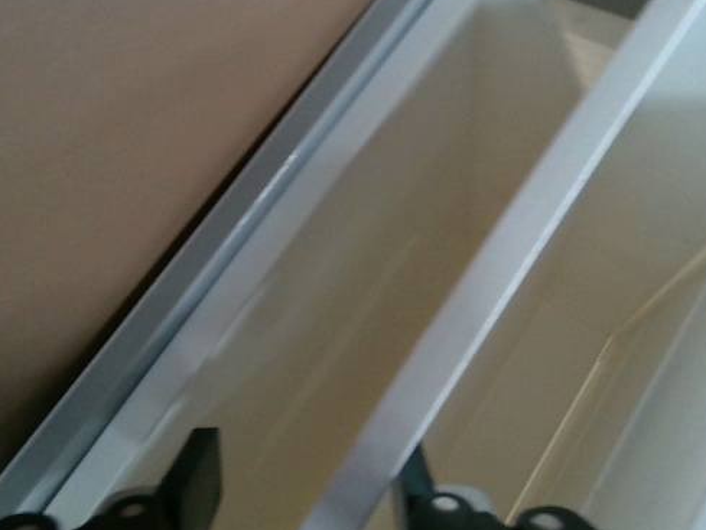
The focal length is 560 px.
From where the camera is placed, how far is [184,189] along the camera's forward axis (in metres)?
0.16

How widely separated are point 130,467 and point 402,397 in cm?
7.7

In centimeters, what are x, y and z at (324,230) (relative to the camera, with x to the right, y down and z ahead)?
(-0.9, -1.1, 17.9)

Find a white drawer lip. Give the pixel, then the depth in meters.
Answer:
(552, 211), 0.149 meters

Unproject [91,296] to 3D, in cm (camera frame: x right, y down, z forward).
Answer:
(-7.0, 0.9, 14.9)

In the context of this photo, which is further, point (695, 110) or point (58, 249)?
point (695, 110)

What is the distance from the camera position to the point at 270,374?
0.20m

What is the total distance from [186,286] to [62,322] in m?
0.03

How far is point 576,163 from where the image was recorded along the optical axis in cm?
15.2

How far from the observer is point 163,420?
15.4cm

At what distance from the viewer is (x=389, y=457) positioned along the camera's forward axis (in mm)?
132

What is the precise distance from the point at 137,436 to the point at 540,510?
0.339ft

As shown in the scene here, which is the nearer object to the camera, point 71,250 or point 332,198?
point 71,250

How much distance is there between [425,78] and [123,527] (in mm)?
152

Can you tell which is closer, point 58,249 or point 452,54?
point 58,249

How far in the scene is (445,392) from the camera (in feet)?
0.45

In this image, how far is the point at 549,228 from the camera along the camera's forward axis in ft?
0.49

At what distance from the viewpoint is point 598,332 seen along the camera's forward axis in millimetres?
389
